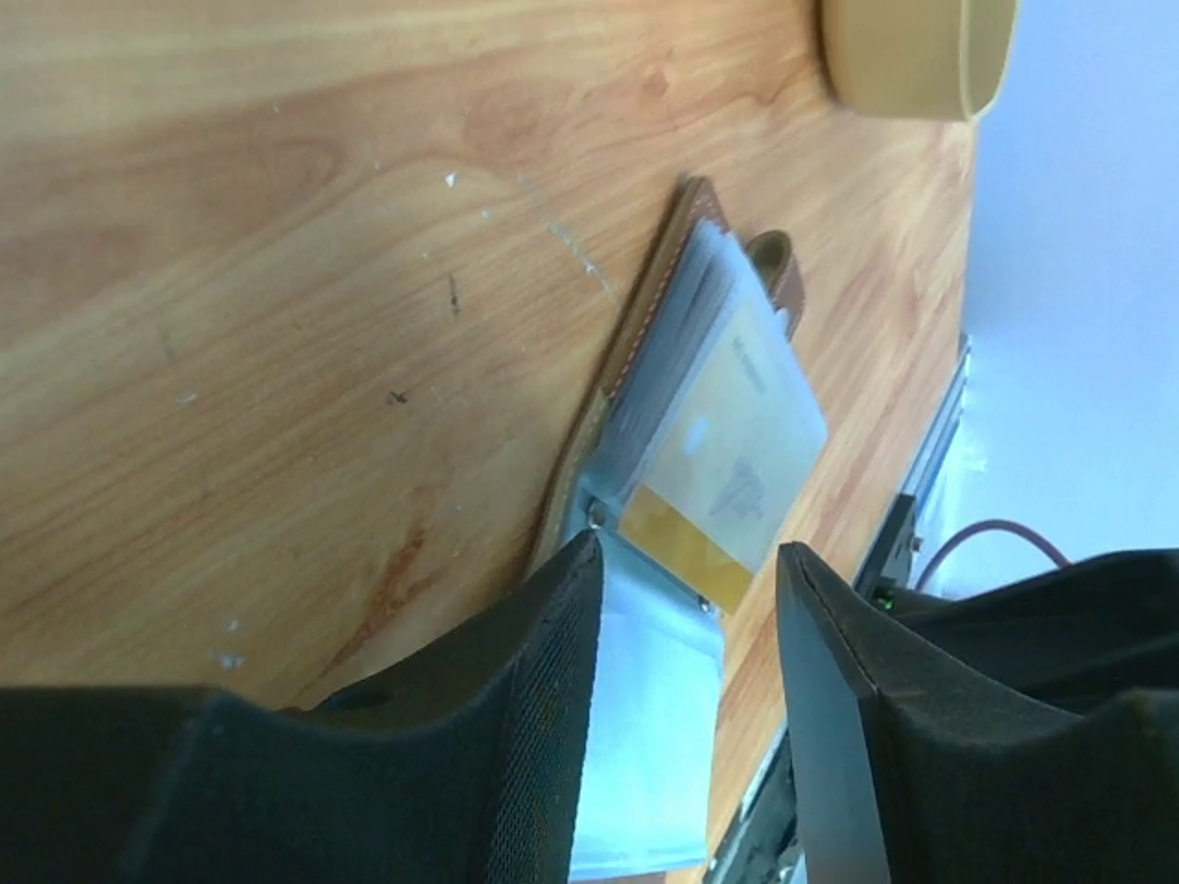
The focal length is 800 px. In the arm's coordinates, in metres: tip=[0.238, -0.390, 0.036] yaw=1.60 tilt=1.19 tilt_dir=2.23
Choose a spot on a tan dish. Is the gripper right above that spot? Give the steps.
Tan dish: at (918, 50)
Where the gripper would land: (596, 527)
Gap right in the picture ≈ 0.123 m
Gap up in the picture ≈ 0.104 m
Picture right, in the arm's axes = (cos(yaw), sin(yaw)) = (cos(1.60), sin(1.60)) = (-0.029, 1.000)
Picture up, in the arm's axes = (-sin(yaw), cos(yaw)) = (-1.000, -0.029)
Move = gap right · picture right + gap up · picture up = 0.123 · (-0.029, 1.000) + 0.104 · (-1.000, -0.029) = (-0.108, 0.120) m
Target = tip + move = (0.238, -0.390) + (-0.108, 0.120) = (0.130, -0.270) m
Distance to move = √((-0.108)² + 0.120²) = 0.161 m
Lined up (within 0.02 m)? 0.161 ≥ 0.02, so no
